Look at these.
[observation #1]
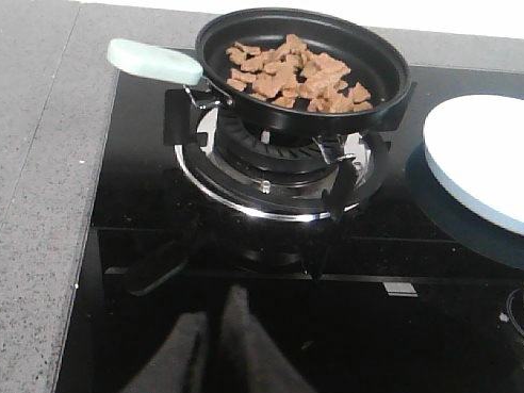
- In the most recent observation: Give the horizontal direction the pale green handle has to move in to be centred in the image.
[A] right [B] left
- A
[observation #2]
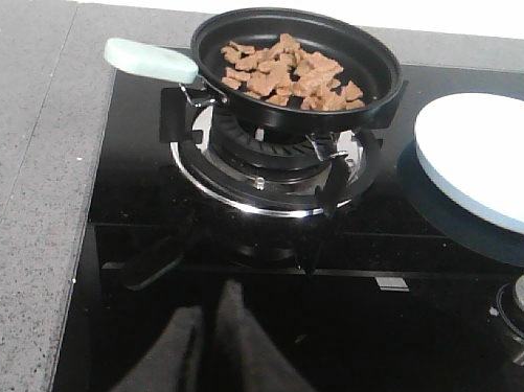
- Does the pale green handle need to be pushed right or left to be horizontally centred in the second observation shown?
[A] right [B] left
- A
